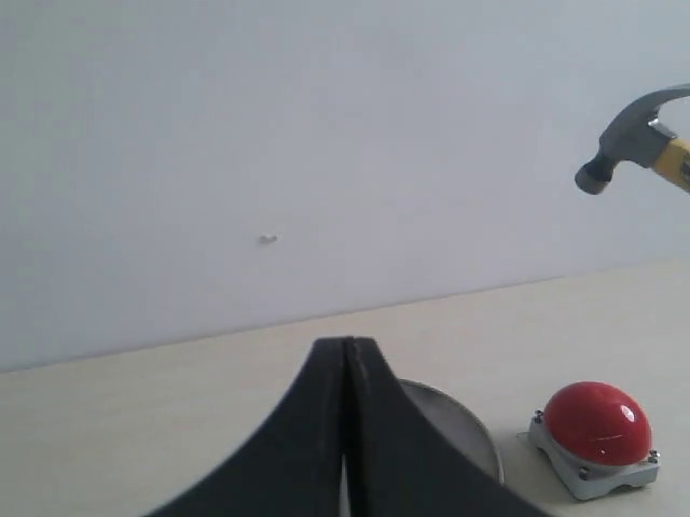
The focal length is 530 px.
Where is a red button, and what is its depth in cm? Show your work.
Position in the image: (593, 419)
Edge pixels: (582, 459), (617, 388)
Apparent span = √((617 - 582)² + (459 - 388)²) = 79 px
Physical span ≈ 7.4 cm
Distance = focal length × physical span / apparent span = 530 × 7.4 / 79 = 49.6 cm
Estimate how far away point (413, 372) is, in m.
0.628
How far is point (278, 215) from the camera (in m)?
0.647
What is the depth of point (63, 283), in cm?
59.9
